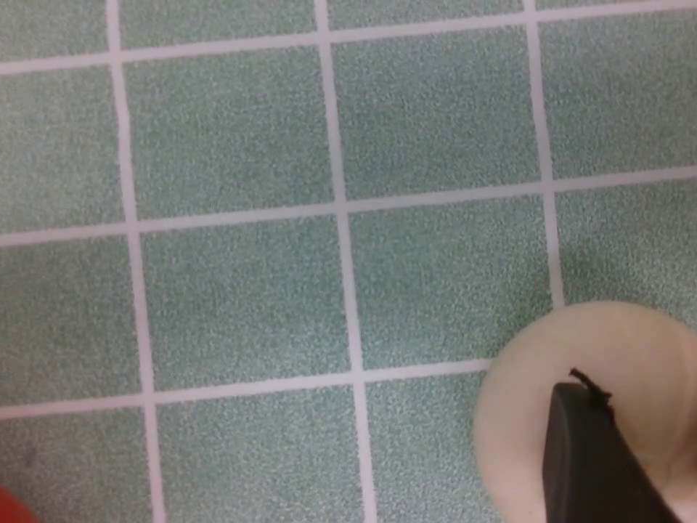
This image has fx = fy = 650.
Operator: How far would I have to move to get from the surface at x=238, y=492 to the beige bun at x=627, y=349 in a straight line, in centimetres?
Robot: Approx. 9 centimetres
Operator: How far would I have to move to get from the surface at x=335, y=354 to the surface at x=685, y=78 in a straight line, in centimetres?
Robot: Approx. 10 centimetres
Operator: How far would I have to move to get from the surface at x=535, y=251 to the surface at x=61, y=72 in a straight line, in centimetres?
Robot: Approx. 12 centimetres
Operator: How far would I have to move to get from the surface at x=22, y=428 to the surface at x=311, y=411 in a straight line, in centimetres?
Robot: Approx. 7 centimetres
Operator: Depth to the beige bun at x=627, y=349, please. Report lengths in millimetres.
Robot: Approx. 117 millimetres
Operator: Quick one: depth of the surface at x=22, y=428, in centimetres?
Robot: Approx. 16 centimetres
